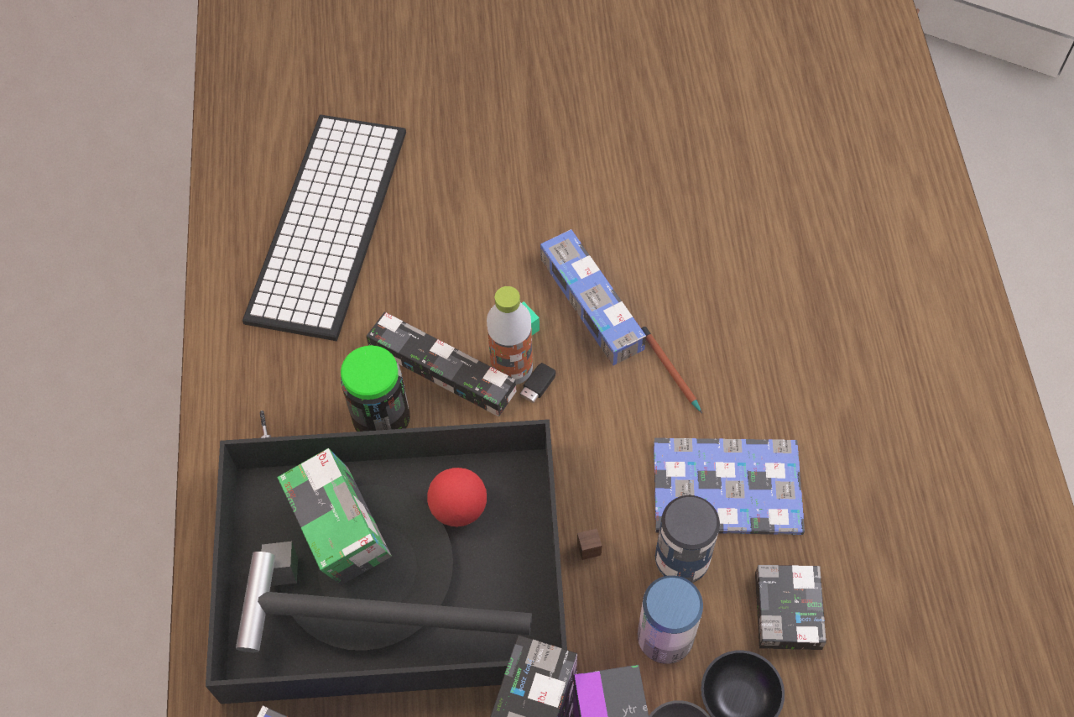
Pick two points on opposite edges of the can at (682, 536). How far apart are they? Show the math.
Physical size ≈ 6.2 cm
Opposite edges: (660, 531), (714, 544)
Apparent size = sqrt((714 - 660)^2 + (544 - 531)^2) = 56 px
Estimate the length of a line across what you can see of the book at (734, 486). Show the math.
Physical size ≈ 18.0 cm
Opposite edges: (655, 485), (801, 487)
Apparent size = sqrt((801 - 655)^2 + (487 - 485)^2) = 146 px
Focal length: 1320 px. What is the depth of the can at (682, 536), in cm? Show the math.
Distance = focal length * physical size / apparent size = 1320 * 6.2 / 56 = 146.1 cm
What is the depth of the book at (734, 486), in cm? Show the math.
Distance = focal length * physical size / apparent size = 1320 * 18.0 / 146 = 162.7 cm
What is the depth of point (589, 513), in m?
1.62
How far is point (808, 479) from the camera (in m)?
1.64
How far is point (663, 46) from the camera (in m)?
1.99
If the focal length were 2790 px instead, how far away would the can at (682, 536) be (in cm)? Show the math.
Distance = focal length * physical size / apparent size = 2790 * 6.2 / 56 = 308.9 cm
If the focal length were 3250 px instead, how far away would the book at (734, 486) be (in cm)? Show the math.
Distance = focal length * physical size / apparent size = 3250 * 18.0 / 146 = 400.7 cm
